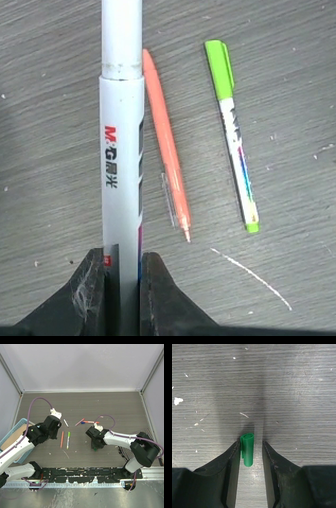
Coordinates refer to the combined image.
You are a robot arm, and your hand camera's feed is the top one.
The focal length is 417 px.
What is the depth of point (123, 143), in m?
0.100
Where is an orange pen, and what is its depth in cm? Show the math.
Location: (165, 143)
Opposite edges: (145, 49), (189, 241)
Apparent size = √((189 - 145)² + (241 - 49)²) = 197 px
Physical size ≈ 14.5 cm
Distance = focal length × physical size / apparent size = 417 × 14.5 / 197 = 30.7 cm
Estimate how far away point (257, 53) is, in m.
0.296
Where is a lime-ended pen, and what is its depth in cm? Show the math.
Location: (235, 143)
Opposite edges: (214, 40), (257, 232)
Apparent size = √((257 - 214)² + (232 - 40)²) = 197 px
Physical size ≈ 14.1 cm
Distance = focal length × physical size / apparent size = 417 × 14.1 / 197 = 29.8 cm
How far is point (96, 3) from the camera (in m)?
0.305
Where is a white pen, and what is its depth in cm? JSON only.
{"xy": [121, 143], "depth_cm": 10.0}
